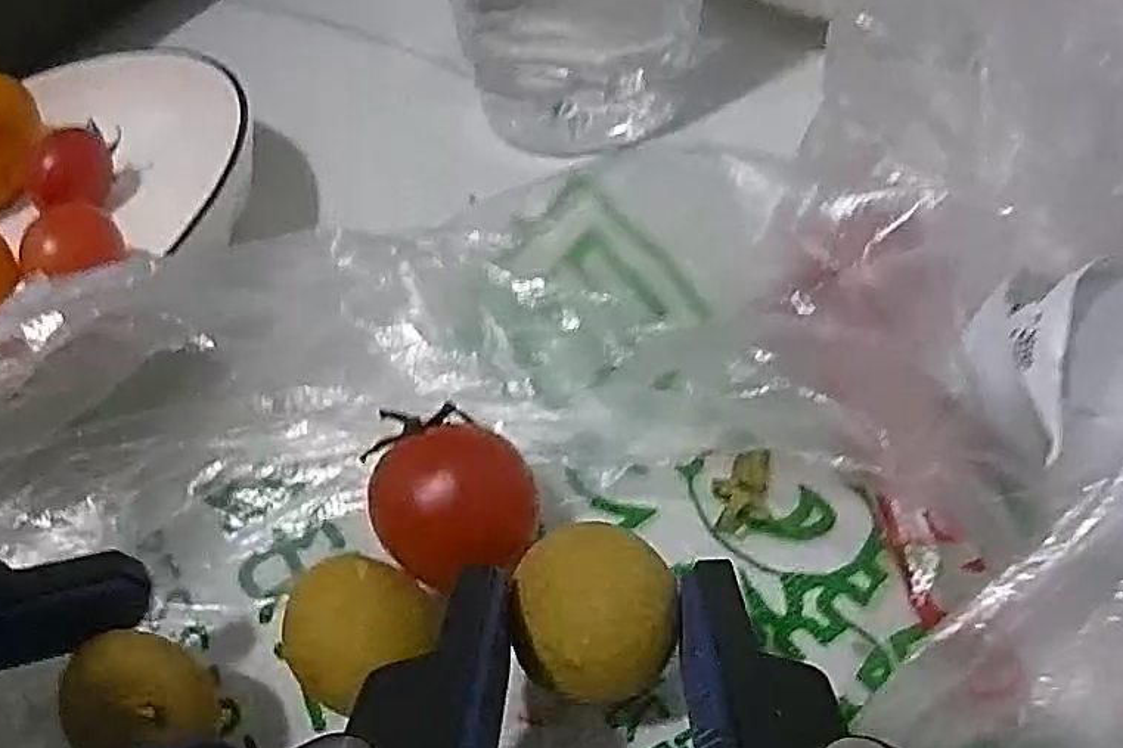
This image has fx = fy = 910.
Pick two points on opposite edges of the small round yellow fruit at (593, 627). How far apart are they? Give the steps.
Actual span ≈ 2.5 cm
Edge pixels: (593, 523), (593, 703)
Apparent span = 703 - 523 = 180 px
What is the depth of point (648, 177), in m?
0.167
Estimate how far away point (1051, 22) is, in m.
0.118
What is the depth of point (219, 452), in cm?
16.7
